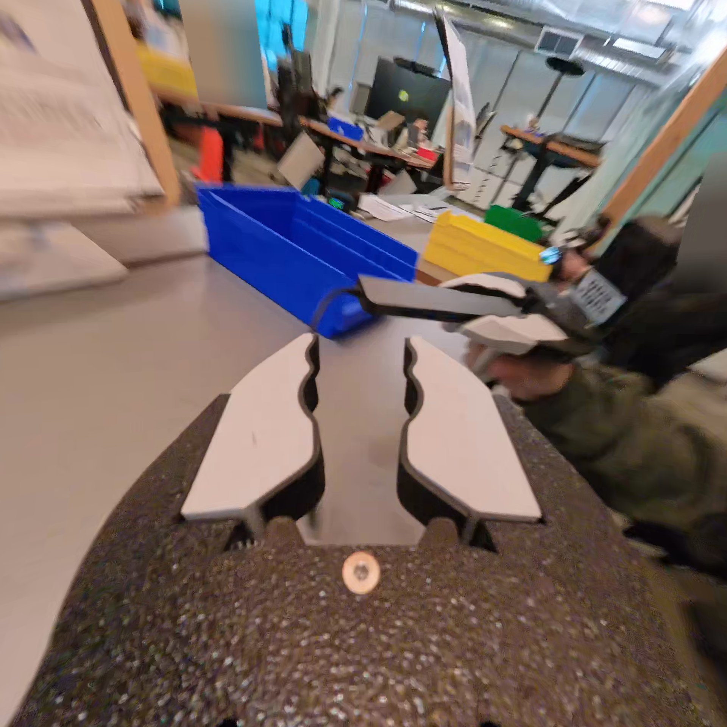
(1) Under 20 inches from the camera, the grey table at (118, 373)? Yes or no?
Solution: yes
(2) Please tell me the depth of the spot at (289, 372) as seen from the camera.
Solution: about 4 inches
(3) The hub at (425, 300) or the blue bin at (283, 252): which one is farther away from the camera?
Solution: the blue bin
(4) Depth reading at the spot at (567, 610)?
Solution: about 2 inches
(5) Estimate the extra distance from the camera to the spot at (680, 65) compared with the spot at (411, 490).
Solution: about 153 inches
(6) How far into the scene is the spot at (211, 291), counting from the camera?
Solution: about 17 inches
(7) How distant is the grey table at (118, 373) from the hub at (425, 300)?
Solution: about 11 inches
